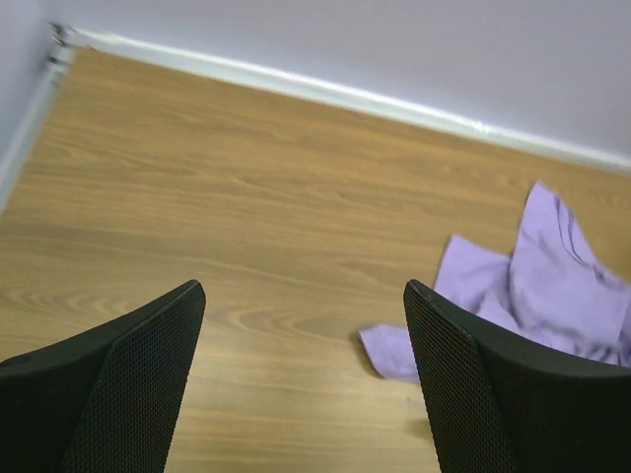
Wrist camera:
depth at the shirt near x=552, y=286 ... 0.449 m
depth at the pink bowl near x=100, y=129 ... not in this picture
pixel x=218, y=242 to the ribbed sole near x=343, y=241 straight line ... not in this picture
pixel x=561, y=394 or pixel x=451, y=136 farther away ... pixel x=451, y=136
